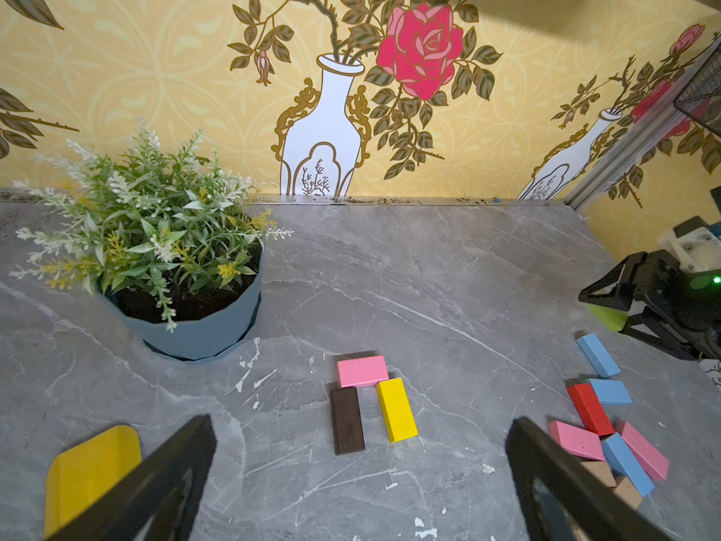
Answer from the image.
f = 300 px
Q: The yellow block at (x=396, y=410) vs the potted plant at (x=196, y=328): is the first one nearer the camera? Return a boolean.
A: False
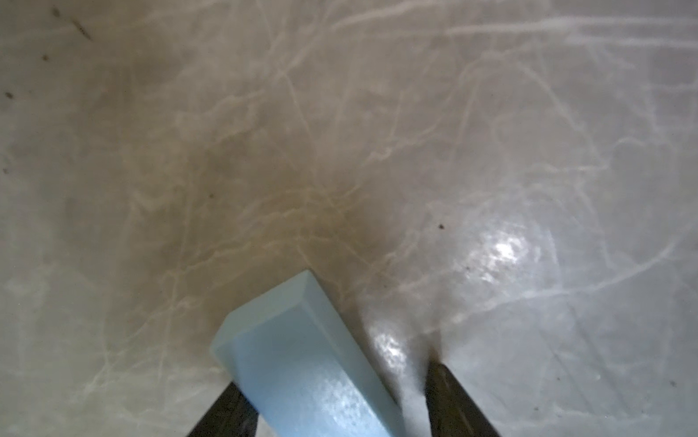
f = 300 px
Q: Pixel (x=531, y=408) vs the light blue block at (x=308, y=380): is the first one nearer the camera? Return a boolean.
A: False
